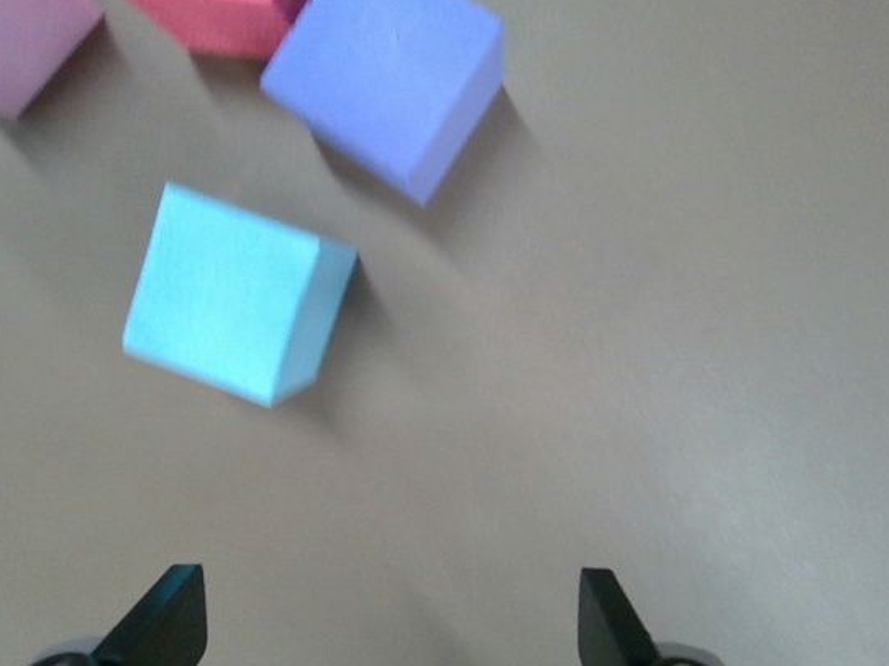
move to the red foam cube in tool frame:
6.0 cm to the left, 18.2 cm up and 7.7 cm forward
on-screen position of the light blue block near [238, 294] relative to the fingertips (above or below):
above
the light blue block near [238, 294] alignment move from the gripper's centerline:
5.7 cm to the left and 8.1 cm up
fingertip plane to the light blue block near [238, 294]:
6.3 cm
